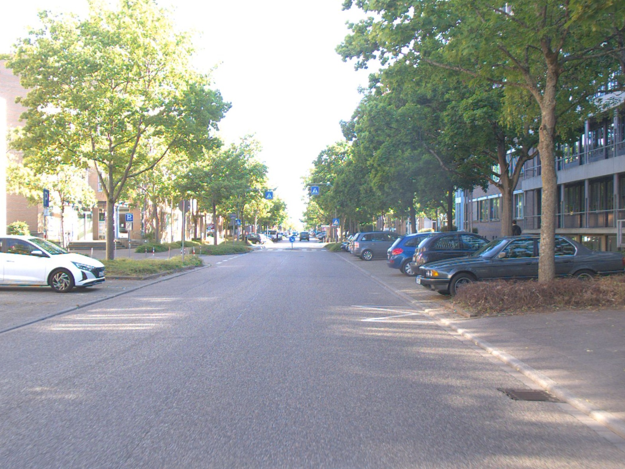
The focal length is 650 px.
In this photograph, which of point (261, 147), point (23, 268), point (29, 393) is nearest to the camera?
point (29, 393)

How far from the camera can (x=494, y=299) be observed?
12.5 m

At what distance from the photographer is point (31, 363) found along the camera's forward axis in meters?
8.02

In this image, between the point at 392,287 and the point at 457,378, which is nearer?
the point at 457,378

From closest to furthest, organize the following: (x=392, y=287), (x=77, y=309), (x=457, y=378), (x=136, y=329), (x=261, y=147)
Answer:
(x=457, y=378), (x=136, y=329), (x=77, y=309), (x=392, y=287), (x=261, y=147)

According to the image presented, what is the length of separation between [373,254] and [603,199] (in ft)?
50.9

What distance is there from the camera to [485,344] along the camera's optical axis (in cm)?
929

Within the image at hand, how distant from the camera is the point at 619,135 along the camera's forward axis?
3815 centimetres

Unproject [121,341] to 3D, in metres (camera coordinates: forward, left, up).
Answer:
(9.36, 2.76, -1.47)

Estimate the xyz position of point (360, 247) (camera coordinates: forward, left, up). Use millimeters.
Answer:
(37503, -2813, -744)

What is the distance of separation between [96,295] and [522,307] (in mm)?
11034

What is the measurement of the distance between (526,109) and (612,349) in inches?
605

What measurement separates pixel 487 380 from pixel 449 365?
0.85 m

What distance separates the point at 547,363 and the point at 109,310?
9.31 meters

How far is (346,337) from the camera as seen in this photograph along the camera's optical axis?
966 cm

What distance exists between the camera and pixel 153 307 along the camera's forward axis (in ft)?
45.7

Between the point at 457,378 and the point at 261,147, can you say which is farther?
the point at 261,147

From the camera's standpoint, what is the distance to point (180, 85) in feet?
73.3

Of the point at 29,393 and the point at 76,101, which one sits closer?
the point at 29,393

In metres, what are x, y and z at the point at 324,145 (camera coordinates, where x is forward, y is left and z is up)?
(78.49, -1.50, 10.25)

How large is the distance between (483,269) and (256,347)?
772cm

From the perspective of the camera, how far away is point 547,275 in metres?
12.8

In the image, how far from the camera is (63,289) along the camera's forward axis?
17301mm
